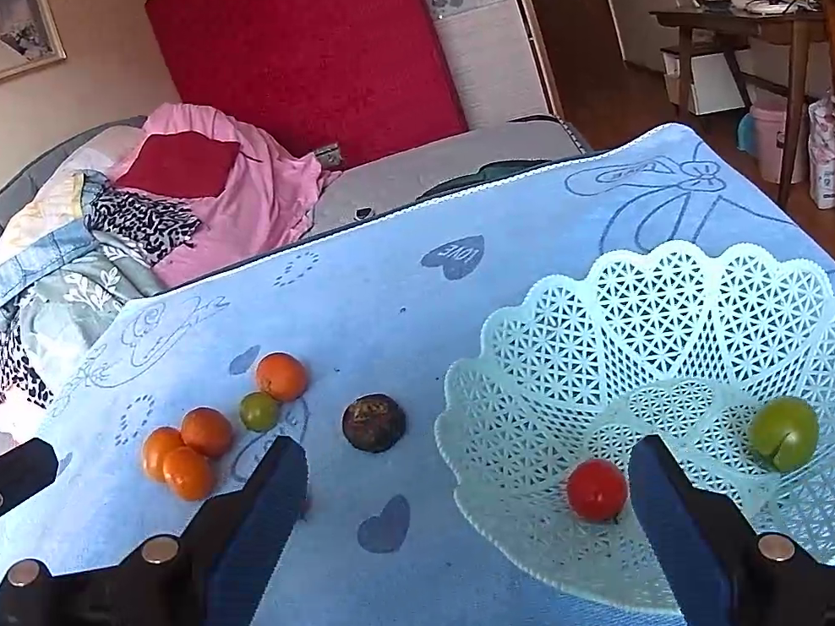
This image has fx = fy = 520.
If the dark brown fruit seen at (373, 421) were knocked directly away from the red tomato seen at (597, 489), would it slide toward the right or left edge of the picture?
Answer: left
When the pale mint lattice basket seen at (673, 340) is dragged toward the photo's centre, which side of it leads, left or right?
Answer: left
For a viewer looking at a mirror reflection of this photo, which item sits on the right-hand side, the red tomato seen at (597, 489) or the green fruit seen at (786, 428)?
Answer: the red tomato
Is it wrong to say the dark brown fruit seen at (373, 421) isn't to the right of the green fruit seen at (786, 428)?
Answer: no
